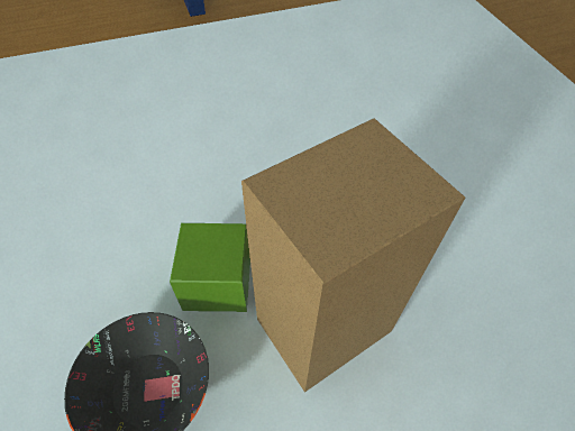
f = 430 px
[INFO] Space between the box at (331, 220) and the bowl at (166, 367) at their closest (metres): 0.053
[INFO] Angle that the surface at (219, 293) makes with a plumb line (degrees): 0
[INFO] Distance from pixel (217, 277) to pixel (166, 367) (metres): 0.088
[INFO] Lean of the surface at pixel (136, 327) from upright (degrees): 39
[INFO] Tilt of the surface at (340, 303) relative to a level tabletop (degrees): 90
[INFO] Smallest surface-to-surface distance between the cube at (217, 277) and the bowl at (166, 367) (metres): 0.019
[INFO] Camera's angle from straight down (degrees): 36
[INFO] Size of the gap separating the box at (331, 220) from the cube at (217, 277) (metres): 0.012
